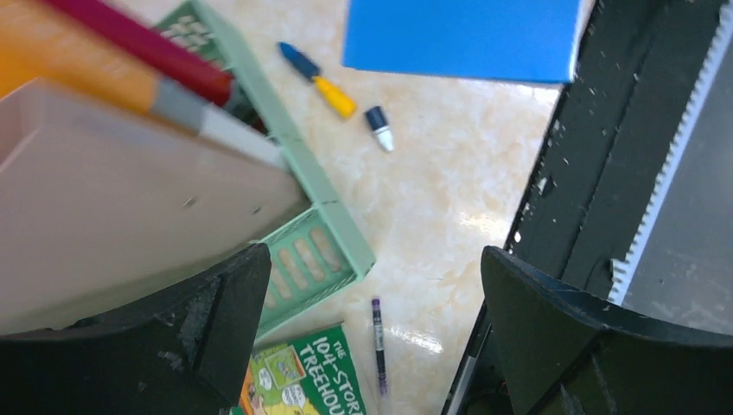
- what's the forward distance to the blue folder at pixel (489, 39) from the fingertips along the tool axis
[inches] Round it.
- Around 12 inches.
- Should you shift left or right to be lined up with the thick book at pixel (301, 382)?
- Left.
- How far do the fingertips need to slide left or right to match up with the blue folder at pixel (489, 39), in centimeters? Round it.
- Right 13 centimeters.
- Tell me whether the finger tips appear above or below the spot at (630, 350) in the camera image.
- Above.
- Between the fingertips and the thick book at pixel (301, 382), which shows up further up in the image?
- The fingertips.
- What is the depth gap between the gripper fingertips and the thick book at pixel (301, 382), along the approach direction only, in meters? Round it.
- Around 0.04 meters.
